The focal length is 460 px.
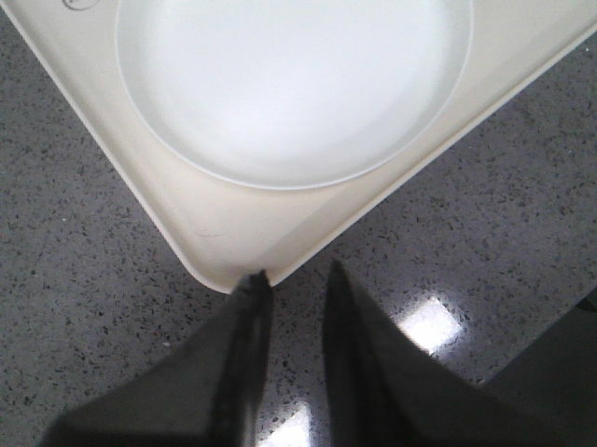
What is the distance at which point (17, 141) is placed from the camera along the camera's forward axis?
0.26 m

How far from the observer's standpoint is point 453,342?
21.4 cm

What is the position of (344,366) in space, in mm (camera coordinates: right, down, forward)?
(10, 35, 98)

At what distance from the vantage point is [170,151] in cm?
25.0

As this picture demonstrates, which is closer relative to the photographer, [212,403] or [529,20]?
[212,403]

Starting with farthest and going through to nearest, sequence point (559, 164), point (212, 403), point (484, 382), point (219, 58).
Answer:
1. point (219, 58)
2. point (559, 164)
3. point (484, 382)
4. point (212, 403)

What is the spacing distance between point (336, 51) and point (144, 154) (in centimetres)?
12.0

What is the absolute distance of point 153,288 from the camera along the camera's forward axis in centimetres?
23.4

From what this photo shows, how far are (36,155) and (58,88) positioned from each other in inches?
1.63

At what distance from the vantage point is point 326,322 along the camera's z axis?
0.398ft

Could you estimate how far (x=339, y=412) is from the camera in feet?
0.34

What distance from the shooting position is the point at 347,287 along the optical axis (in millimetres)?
109

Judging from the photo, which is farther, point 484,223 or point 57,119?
point 57,119

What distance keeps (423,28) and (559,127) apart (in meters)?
0.09

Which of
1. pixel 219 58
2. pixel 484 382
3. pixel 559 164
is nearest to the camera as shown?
pixel 484 382

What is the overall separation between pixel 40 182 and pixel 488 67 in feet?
0.82

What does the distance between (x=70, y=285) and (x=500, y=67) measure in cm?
25.2

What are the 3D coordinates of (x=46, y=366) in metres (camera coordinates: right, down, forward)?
(-0.126, 0.082, 0.230)

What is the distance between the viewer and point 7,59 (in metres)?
0.28

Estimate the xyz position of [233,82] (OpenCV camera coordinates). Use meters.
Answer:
(-0.037, -0.067, 0.256)

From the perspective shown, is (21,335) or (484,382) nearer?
(484,382)

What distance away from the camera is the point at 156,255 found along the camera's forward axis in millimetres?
238

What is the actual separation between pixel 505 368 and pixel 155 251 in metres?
0.18
